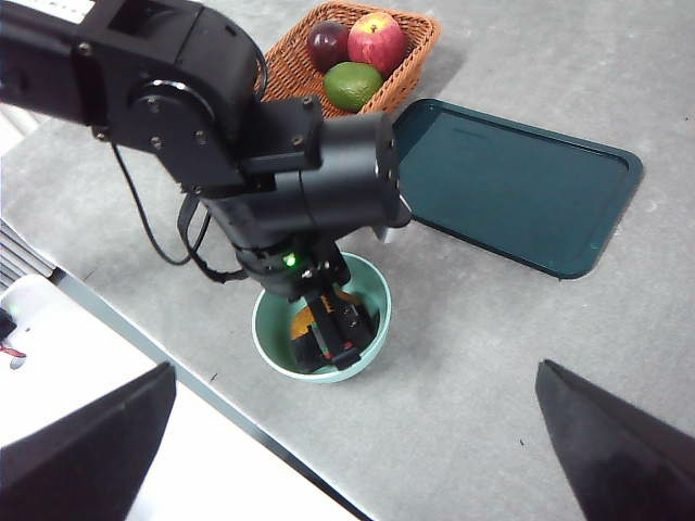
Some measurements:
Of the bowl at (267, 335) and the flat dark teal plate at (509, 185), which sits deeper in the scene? The flat dark teal plate is the more distant one.
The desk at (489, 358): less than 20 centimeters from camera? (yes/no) No
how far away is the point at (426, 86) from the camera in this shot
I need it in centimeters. The depth is 62.2 centimeters.
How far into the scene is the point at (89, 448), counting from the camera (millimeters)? 89 millimeters.
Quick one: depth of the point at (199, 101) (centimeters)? About 22.0 centimeters.
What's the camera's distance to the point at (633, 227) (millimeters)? I'd say 454 millimeters.
